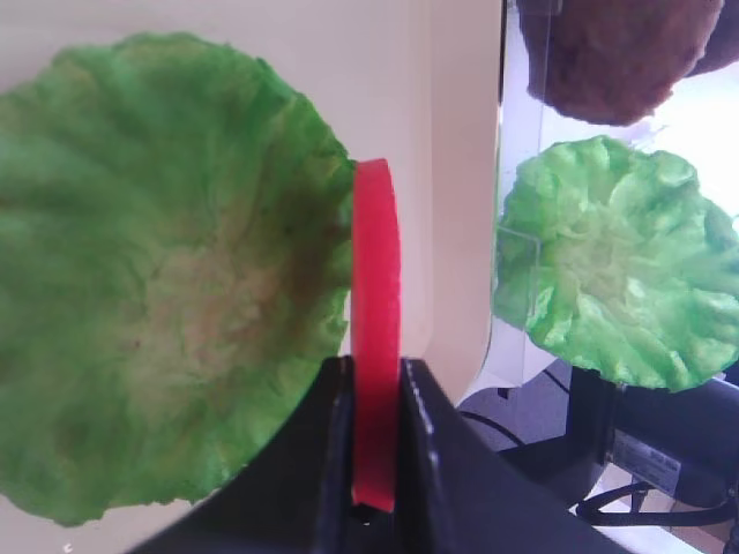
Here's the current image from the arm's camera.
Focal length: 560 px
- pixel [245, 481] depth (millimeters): 73
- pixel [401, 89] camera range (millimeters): 195
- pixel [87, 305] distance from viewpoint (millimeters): 128
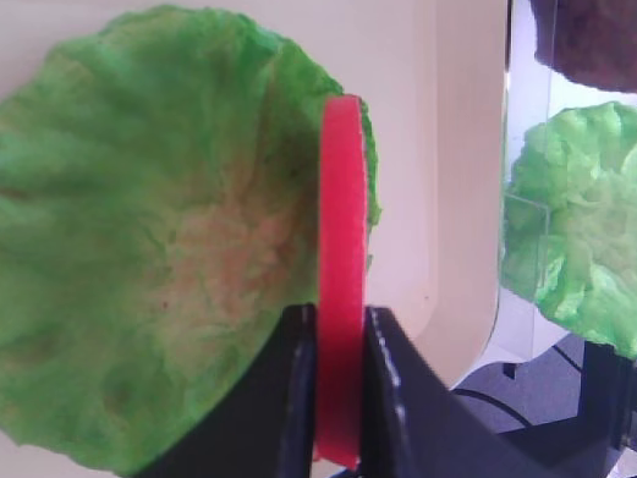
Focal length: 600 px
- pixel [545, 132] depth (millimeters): 248
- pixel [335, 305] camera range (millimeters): 100
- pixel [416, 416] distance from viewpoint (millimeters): 80
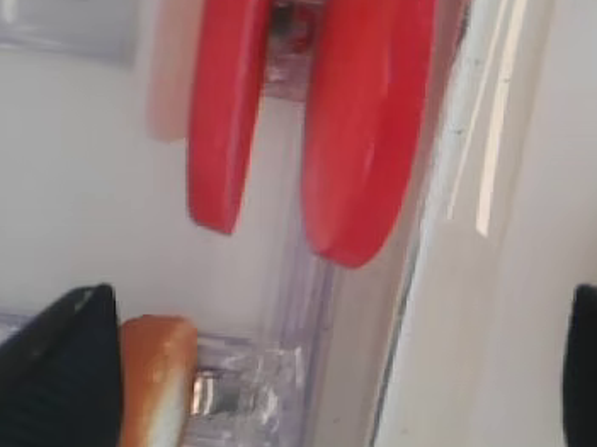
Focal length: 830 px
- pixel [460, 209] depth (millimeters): 239
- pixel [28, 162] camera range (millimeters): 239
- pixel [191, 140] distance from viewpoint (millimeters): 145
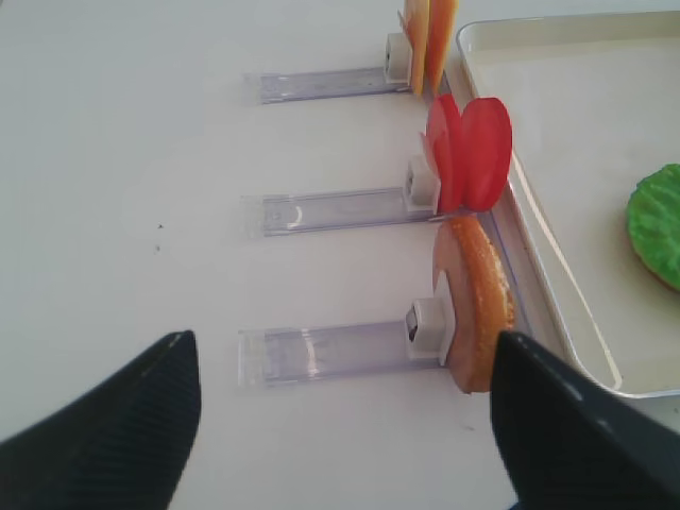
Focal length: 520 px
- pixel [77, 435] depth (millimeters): 75
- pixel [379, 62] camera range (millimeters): 504
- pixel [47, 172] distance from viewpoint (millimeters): 427
